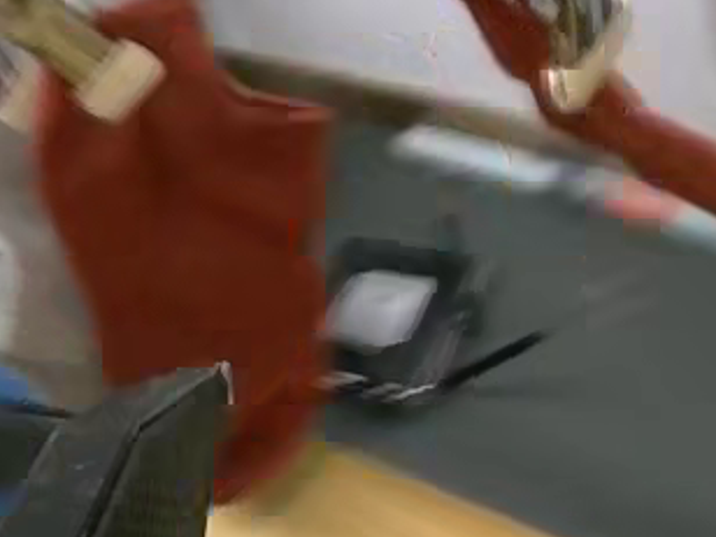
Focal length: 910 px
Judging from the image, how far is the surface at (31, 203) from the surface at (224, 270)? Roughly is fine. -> approximately 6 cm
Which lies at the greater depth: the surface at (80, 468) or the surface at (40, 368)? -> the surface at (40, 368)
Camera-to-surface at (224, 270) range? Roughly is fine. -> approximately 30 cm
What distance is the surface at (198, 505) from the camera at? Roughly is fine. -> approximately 10 cm
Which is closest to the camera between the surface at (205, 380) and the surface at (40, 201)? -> the surface at (205, 380)
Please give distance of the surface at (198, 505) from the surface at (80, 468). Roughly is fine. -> approximately 2 cm
